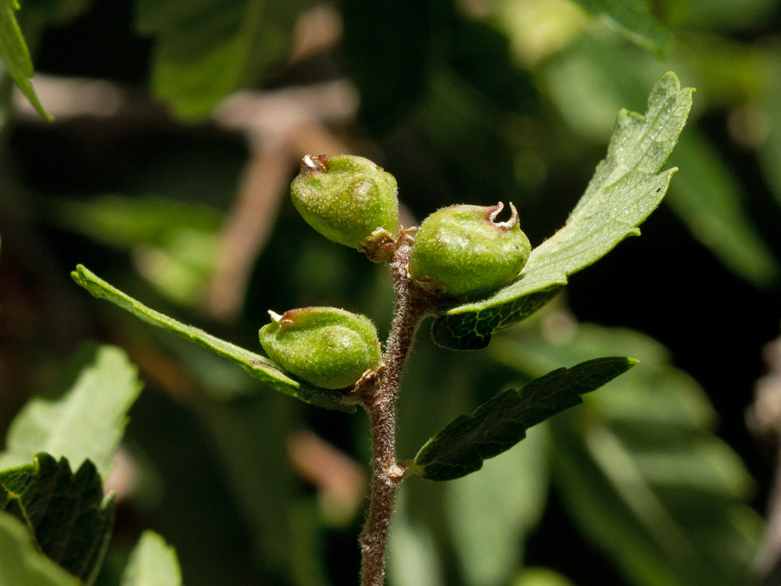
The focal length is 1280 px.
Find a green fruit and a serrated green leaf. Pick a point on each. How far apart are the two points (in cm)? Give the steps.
Green fruit: at (323, 344), depth: about 5.3 cm
Serrated green leaf: at (214, 344), depth: about 5.2 cm
Gap across the image: about 0.4 cm
Depth gap = 5.3 - 5.2 = 0.1 cm
Straight-line distance = sqrt(gap across the image^2 + depth gap^2) = sqrt(0.4^2 + 0.1^2) = 0.4 cm
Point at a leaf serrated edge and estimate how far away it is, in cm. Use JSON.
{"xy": [487, 308], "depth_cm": 5.2}
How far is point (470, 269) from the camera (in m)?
0.052
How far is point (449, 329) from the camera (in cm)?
5.5
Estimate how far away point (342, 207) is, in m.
0.053
